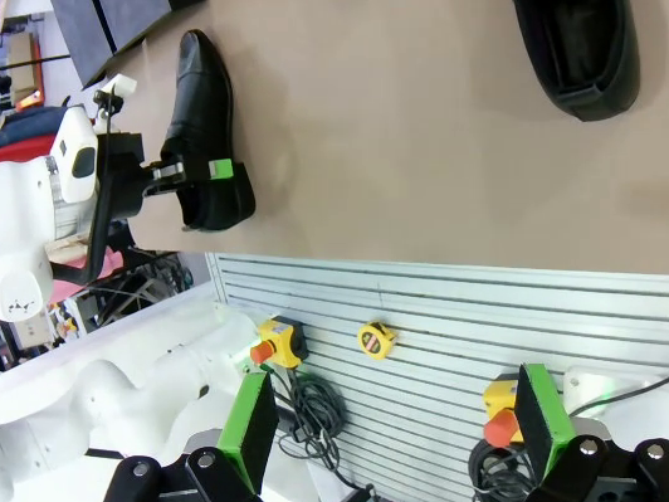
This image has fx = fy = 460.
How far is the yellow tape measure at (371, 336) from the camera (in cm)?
75.4
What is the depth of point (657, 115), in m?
0.283
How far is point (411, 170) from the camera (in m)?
0.431
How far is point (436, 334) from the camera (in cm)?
66.7
